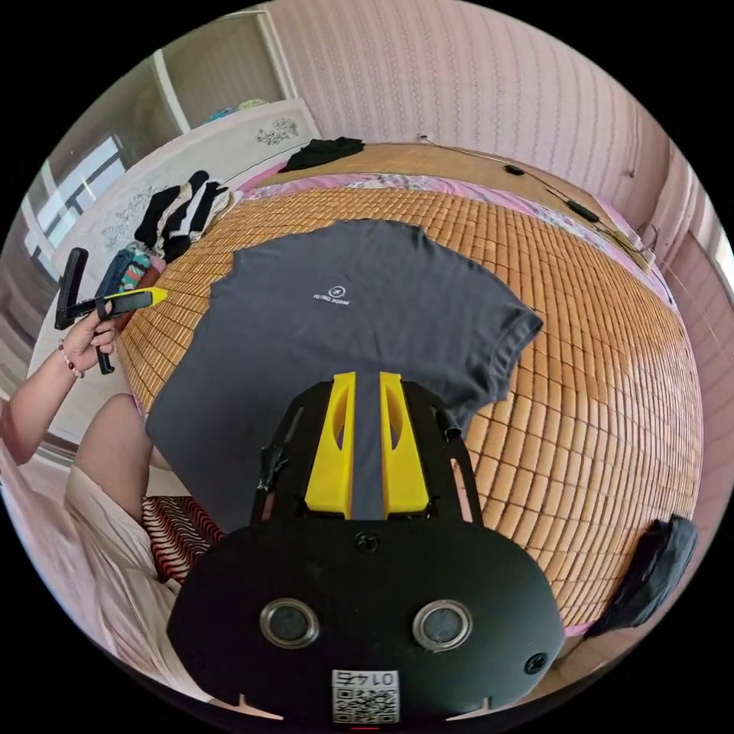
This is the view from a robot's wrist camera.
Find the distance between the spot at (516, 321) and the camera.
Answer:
27.2 cm.
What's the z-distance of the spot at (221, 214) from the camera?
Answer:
68.4 cm.
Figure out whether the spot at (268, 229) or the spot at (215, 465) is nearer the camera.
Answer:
The spot at (215, 465).
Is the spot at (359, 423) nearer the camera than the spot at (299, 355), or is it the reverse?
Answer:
The spot at (359, 423).
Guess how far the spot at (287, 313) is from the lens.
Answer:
33.4 cm.
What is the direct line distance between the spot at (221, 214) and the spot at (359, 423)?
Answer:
112.5 cm.
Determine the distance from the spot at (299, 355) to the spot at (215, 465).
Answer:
20.5 cm.
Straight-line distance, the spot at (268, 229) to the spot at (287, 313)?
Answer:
39.5 cm.
